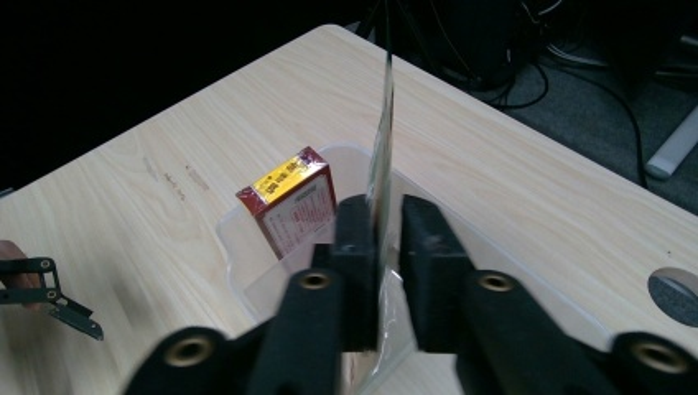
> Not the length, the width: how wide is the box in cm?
5.8
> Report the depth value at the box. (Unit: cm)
23.7
